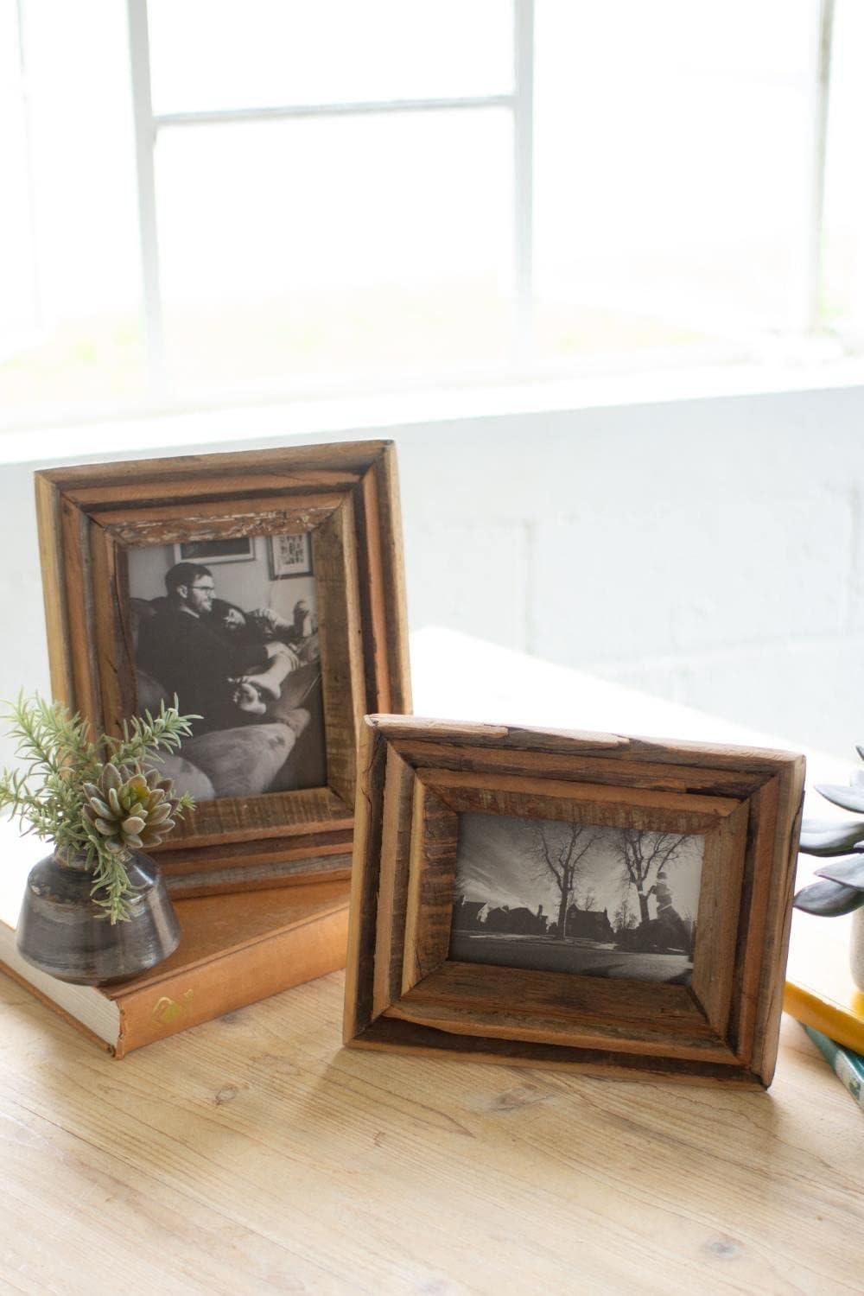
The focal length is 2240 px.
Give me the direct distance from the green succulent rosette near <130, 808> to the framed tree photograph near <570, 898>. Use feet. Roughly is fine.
roughly 1 foot

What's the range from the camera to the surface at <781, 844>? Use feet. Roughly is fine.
roughly 4 feet

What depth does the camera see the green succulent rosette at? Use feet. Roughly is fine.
roughly 4 feet

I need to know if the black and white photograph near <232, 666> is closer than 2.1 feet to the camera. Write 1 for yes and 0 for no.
0

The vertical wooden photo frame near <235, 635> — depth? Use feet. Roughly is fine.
roughly 5 feet

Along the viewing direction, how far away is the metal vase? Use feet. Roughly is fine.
roughly 4 feet

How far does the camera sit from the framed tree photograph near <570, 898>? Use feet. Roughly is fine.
roughly 4 feet

